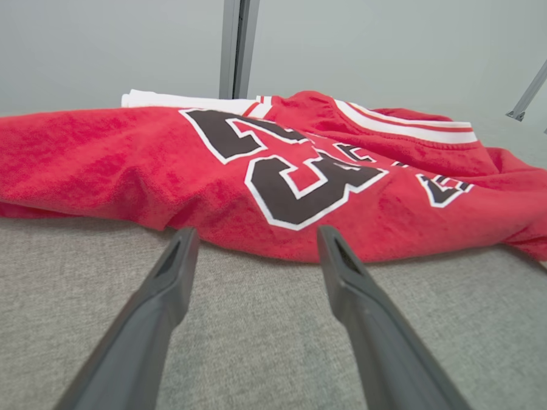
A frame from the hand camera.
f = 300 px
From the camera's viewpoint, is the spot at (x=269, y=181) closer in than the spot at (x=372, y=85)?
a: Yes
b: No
a
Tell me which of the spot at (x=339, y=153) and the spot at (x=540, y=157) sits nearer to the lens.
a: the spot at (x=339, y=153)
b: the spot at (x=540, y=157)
a
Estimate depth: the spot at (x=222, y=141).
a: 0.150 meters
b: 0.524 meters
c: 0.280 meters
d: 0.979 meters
a
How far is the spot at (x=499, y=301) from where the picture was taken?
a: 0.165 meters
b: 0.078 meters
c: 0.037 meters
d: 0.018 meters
a
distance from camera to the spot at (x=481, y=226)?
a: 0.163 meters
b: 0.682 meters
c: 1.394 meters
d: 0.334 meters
a
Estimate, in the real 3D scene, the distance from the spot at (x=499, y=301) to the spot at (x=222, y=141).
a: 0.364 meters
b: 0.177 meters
b
